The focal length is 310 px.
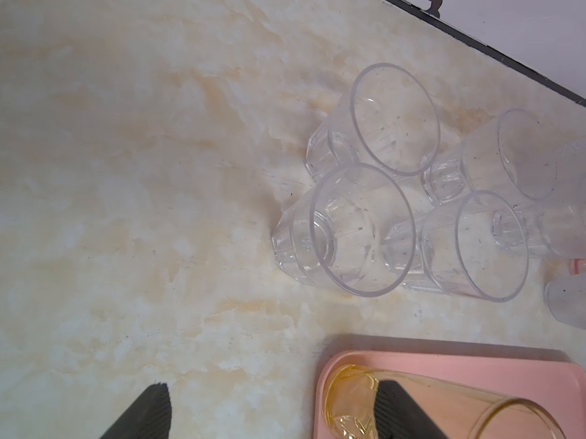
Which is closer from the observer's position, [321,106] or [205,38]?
[205,38]

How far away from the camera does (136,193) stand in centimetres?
22.9

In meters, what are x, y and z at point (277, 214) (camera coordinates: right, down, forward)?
(-0.015, -0.004, 0.279)

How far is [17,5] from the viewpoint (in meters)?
0.217

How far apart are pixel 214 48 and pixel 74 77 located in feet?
0.394

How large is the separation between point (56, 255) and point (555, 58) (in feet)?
2.356

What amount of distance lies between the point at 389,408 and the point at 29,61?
301 millimetres

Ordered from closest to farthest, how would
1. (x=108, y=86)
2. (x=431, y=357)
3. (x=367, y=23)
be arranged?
(x=108, y=86) → (x=431, y=357) → (x=367, y=23)

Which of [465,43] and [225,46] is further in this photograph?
[465,43]

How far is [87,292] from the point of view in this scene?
0.667 ft

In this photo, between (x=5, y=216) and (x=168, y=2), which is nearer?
(x=5, y=216)

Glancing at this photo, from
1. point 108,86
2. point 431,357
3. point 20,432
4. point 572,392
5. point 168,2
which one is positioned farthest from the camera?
point 572,392

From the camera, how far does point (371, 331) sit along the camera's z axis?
299 millimetres

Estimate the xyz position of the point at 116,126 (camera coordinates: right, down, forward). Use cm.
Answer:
(-13.9, -6.9, 23.2)

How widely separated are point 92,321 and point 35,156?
11.6 cm

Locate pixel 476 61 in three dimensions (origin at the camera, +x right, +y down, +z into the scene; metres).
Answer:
(0.252, -0.205, 0.452)

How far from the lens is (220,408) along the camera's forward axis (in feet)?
0.745

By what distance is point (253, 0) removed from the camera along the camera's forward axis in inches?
12.23

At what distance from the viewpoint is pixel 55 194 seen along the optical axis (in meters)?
0.206

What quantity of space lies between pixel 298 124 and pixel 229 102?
6.9cm

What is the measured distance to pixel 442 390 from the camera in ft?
0.589

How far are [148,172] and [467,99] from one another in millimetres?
411

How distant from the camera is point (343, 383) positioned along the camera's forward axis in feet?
0.820
